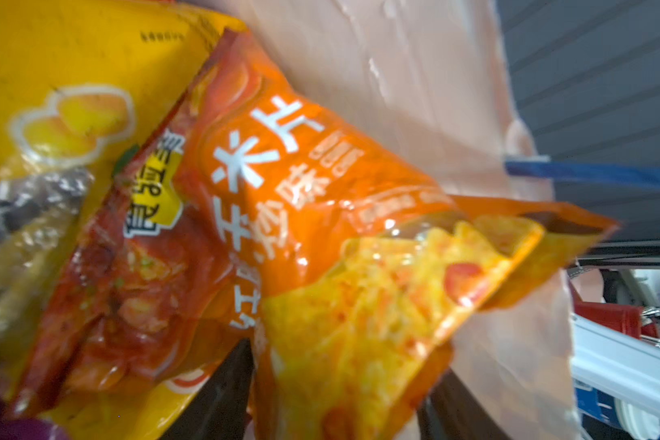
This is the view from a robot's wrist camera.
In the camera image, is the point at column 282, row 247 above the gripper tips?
yes
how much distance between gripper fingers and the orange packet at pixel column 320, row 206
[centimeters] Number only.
5.4
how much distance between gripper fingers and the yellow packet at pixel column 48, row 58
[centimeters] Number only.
12.8
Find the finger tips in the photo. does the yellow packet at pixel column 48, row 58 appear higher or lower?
higher
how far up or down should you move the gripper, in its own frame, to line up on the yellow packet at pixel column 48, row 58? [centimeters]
up by 8.6
